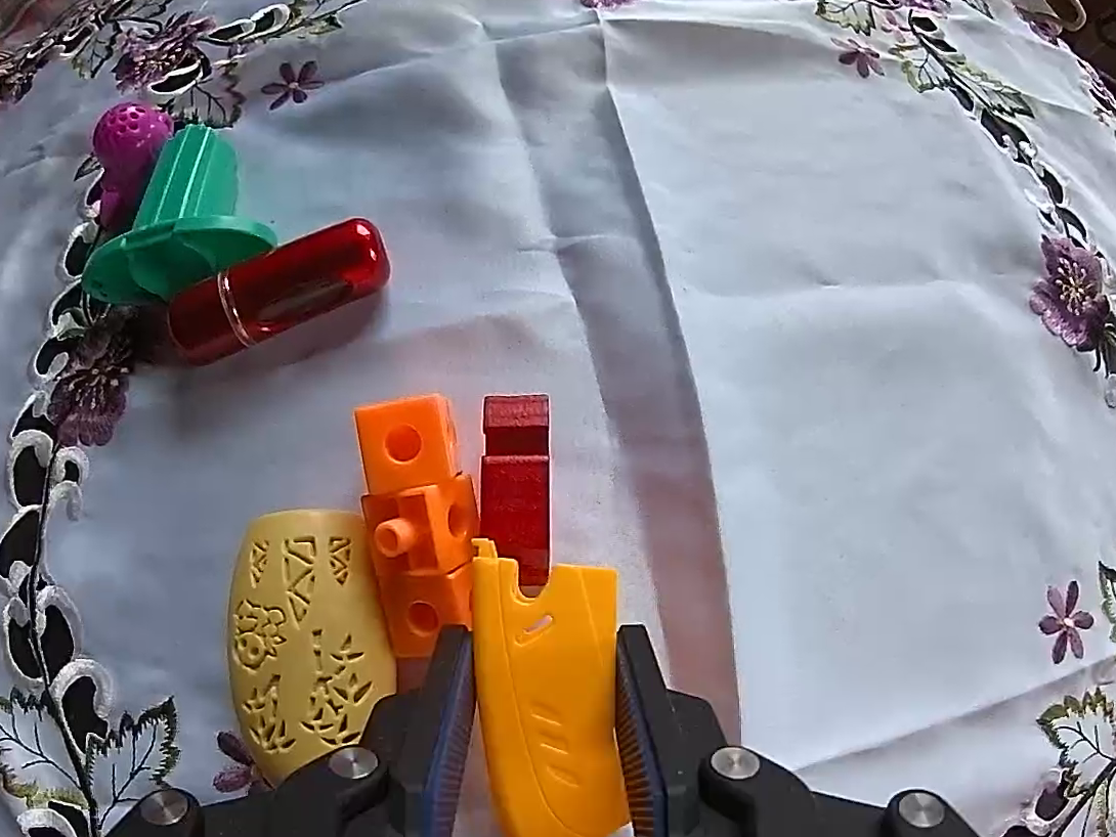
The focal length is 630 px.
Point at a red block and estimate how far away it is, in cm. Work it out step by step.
Position in the image: (512, 482)
Edge pixels: (479, 521), (549, 521)
Apparent span = 549 − 479 = 70 px
Actual span ≈ 1.5 cm
Depth = focal length × actual span / apparent span = 630 × 1.5 / 70 = 13.5 cm
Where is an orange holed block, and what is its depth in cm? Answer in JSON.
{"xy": [421, 602], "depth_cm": 13.9}
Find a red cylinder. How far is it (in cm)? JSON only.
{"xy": [273, 293], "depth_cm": 17.2}
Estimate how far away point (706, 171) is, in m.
0.205
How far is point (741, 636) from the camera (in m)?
0.158
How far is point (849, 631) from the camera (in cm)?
15.9
